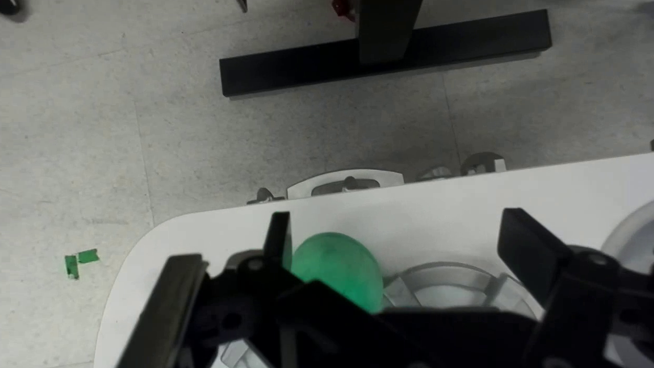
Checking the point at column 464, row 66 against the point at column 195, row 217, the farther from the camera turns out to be the point at column 464, row 66.
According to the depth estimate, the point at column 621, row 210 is 279 mm from the camera.
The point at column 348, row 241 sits 251 mm from the camera.
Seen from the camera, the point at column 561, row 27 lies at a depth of 700 mm.
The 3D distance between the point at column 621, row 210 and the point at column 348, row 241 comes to 204 mm.
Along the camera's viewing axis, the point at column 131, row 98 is 766 mm out.
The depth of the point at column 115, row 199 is 764 mm.
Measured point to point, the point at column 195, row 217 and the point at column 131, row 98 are 577 mm apart.
